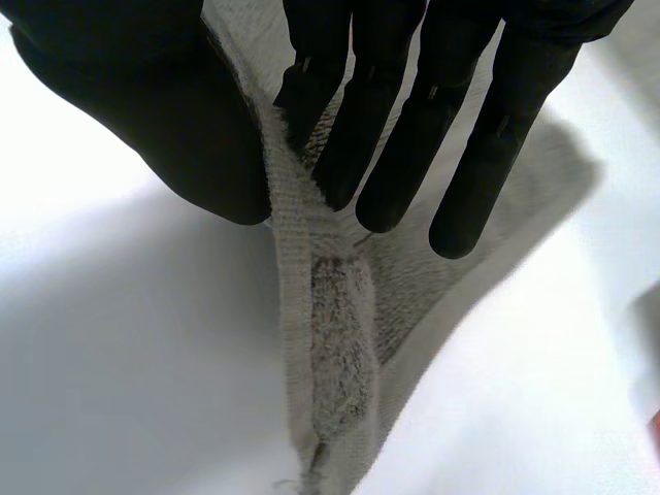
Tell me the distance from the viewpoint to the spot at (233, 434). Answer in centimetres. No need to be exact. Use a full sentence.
The camera sees the spot at (233, 434) at a depth of 16 centimetres.
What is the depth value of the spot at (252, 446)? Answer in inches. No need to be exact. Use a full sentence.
From the viewpoint of this photo, the spot at (252, 446) is 6 inches away.
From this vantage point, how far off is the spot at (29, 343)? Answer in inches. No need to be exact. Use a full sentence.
The camera sees the spot at (29, 343) at a depth of 6 inches.
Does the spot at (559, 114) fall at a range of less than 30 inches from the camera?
Yes
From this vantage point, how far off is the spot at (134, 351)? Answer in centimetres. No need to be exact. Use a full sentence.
The range from the camera to the spot at (134, 351) is 16 centimetres.
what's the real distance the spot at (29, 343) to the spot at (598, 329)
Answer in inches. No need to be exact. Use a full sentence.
Going straight from the spot at (29, 343) to the spot at (598, 329) covers 13 inches.
